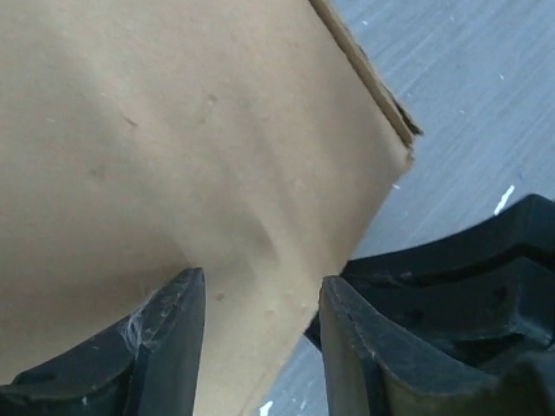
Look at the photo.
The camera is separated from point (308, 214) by 16.7 cm.
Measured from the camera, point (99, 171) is 11.9 cm away.
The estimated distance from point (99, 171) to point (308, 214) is 7.1 cm.
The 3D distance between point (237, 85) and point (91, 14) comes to 4.2 cm.
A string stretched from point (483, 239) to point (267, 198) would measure 7.2 cm.
